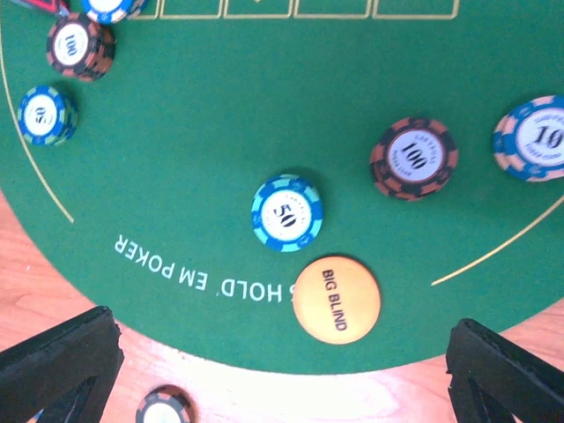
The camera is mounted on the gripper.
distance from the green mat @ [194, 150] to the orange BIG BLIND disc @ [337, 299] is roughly 126 mm
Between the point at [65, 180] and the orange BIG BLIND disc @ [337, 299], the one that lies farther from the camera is the point at [65, 180].
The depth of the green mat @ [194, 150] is 218 mm.
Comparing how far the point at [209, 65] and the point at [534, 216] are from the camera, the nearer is the point at [534, 216].
